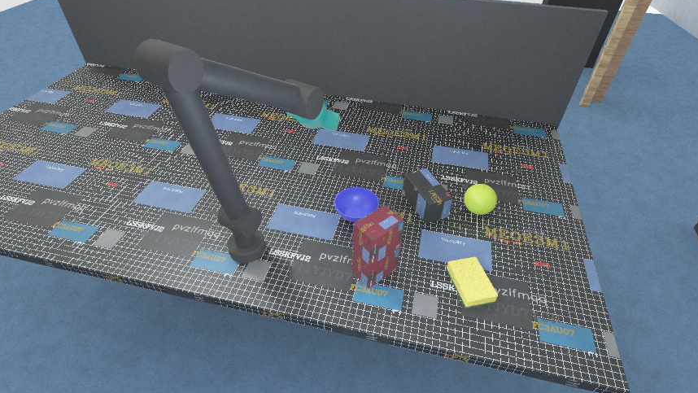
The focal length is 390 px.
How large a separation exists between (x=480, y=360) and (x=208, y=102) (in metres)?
1.264

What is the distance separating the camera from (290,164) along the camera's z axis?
1.224 metres

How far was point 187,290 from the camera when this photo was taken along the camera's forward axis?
2.901 feet

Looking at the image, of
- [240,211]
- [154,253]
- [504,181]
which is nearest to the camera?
[240,211]

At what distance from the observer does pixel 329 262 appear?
0.946m

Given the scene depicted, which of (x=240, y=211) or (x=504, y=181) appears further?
(x=504, y=181)

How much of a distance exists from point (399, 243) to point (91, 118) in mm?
1216

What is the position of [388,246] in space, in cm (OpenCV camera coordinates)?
(8.5, 10.8, 84.1)

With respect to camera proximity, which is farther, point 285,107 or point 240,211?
point 240,211

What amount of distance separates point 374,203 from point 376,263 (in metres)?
0.249

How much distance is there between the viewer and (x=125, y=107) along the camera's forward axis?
1.460 meters

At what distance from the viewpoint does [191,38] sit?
1536mm

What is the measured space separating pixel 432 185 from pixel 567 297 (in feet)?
1.337

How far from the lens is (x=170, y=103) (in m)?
0.628

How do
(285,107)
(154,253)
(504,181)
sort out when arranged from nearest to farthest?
(285,107), (154,253), (504,181)

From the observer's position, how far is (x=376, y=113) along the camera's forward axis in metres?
1.457

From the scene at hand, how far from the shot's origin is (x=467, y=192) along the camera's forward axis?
1054mm

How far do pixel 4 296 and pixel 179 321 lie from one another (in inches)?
29.43

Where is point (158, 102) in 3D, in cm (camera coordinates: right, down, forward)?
(-72.0, -35.6, 149.5)

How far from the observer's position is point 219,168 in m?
0.743

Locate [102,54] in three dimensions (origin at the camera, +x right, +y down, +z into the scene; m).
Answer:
(-1.047, -0.606, 1.684)

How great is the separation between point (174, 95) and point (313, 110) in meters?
0.274
